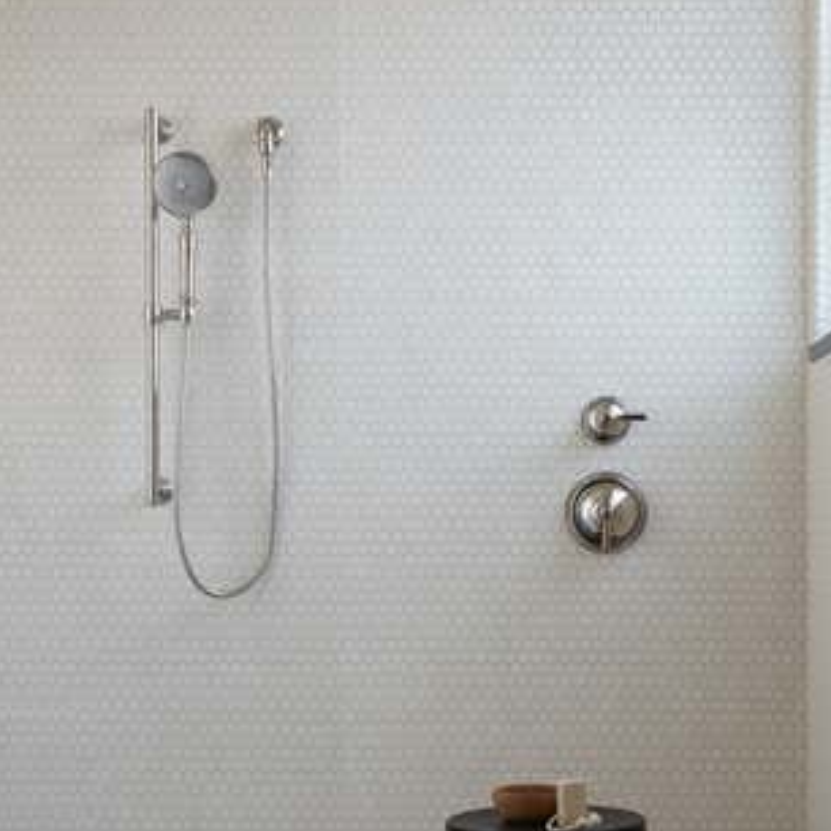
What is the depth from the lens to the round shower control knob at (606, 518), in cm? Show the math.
Opposite edges: (565, 511), (648, 511)
Real size parallel to the image plane ≈ 16.2 cm
Apparent size = 648 - 565 = 83 px
Focal length ≈ 1990 px
Depth = focal length × real size / apparent size = 1990 × 16.2 / 83 = 388.4 cm
